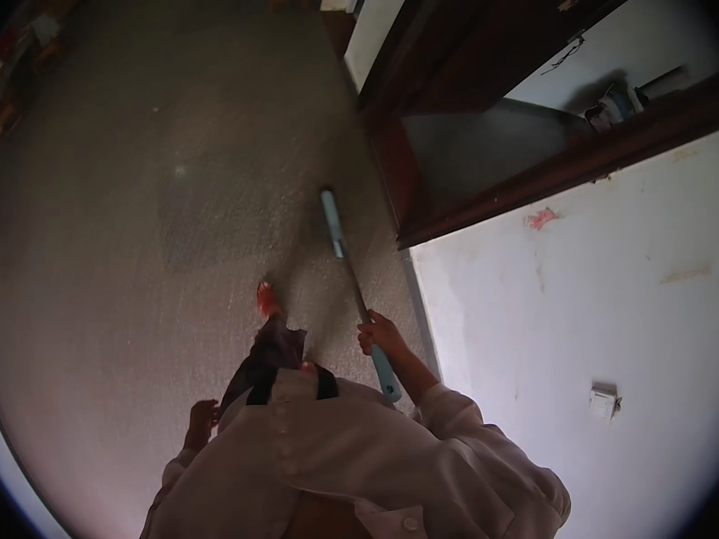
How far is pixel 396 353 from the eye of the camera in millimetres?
511

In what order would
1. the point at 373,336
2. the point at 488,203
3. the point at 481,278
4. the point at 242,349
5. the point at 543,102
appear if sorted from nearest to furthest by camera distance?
the point at 373,336 → the point at 488,203 → the point at 481,278 → the point at 242,349 → the point at 543,102

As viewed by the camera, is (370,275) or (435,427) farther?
(370,275)

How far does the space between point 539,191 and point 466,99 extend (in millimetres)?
1339

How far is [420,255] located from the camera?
1.283m

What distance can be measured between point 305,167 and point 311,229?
34.5 cm

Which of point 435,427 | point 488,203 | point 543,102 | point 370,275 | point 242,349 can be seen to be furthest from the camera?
point 543,102

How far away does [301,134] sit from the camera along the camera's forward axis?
4.632ft

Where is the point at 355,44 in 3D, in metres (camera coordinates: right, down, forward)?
(-0.026, -1.304, 1.220)

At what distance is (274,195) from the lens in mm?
1298

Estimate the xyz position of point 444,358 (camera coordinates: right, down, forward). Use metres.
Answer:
(0.421, 0.450, 1.291)

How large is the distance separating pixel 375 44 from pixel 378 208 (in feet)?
2.846

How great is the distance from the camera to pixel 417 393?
1.519 feet

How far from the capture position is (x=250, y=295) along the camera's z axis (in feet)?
4.024

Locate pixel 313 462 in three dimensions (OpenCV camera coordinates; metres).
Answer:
(-0.039, 0.166, 0.192)

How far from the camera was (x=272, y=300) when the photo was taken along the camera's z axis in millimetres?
1247

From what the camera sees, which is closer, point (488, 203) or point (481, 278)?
point (488, 203)

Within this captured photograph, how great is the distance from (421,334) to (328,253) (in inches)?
25.47

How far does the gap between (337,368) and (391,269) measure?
1.874 ft

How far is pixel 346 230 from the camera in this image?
1.377 metres

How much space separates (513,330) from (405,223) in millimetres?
794

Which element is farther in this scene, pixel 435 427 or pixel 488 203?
pixel 488 203

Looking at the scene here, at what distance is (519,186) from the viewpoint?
0.628 meters
